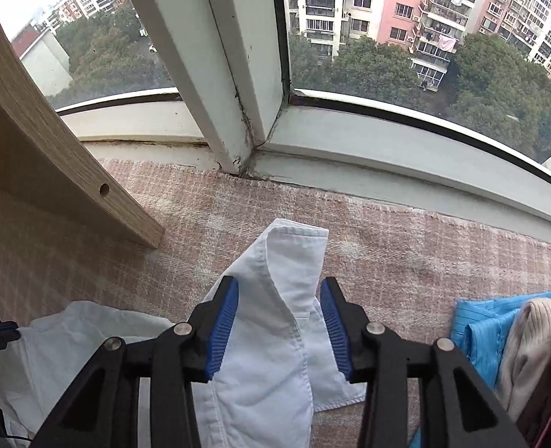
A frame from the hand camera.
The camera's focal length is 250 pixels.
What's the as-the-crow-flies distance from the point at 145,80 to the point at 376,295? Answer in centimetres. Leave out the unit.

26.9

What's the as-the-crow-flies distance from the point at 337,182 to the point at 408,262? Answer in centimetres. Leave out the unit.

7.4

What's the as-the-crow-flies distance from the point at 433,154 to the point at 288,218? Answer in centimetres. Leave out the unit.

11.9

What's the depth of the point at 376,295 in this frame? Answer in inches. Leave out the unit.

5.6

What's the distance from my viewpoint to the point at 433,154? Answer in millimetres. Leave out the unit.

148

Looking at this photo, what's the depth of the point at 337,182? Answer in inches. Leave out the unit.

6.5

